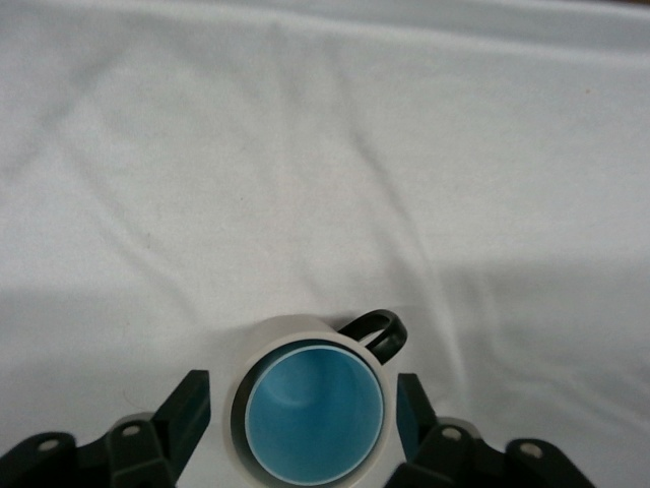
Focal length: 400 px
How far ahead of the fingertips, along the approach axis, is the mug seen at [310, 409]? 0.111 m.
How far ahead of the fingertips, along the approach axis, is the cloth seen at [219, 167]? 0.133 m.
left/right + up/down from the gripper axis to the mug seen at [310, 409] 0.003 m to the left, 0.063 m down.
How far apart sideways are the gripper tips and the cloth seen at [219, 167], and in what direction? 0.069 m to the left.
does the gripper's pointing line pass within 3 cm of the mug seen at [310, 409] No.
